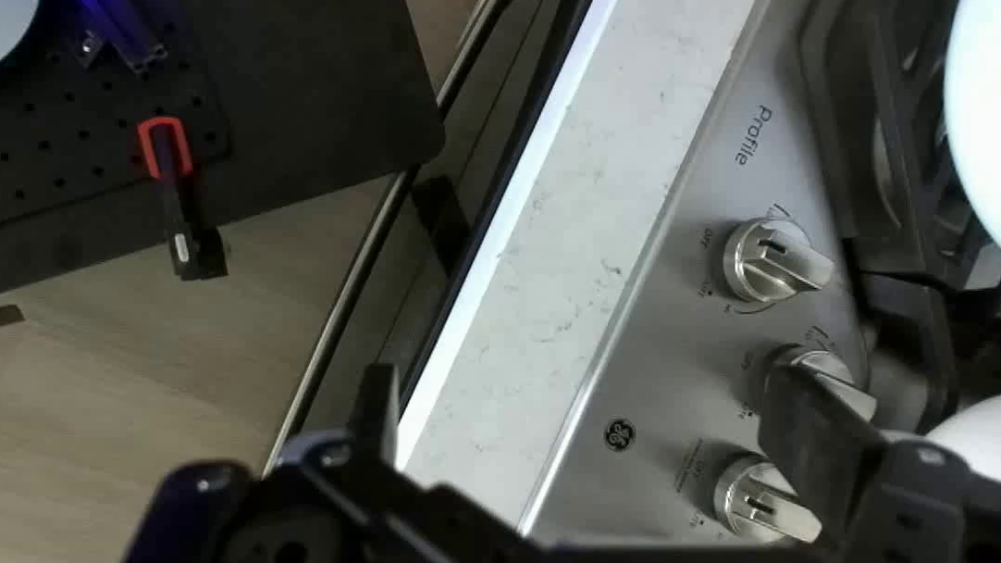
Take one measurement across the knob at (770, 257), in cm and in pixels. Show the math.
True size ≈ 4.3 cm
Opposite edges: (758, 218), (783, 300)
Apparent size = sqrt((783 - 758)^2 + (300 - 218)^2) = 86 px
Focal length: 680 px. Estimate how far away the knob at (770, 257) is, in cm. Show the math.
Distance from the camera = focal length * true size / apparent size = 680 * 4.3 / 86 = 34.0 cm
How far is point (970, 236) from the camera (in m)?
0.332
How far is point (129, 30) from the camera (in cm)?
43.9
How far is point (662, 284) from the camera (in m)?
0.342
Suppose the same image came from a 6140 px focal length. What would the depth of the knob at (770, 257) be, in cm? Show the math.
Distance from the camera = focal length * true size / apparent size = 6140 * 4.3 / 86 = 307.0 cm
